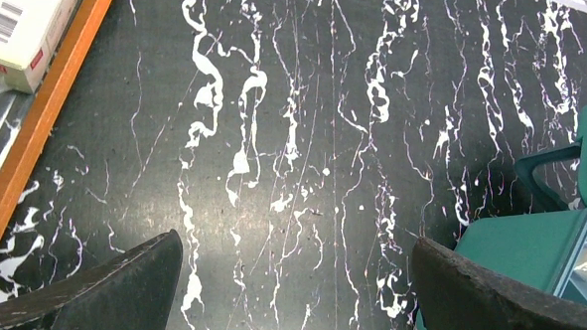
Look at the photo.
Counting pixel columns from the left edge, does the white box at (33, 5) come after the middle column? no
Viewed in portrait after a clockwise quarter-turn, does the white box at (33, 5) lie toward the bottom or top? top
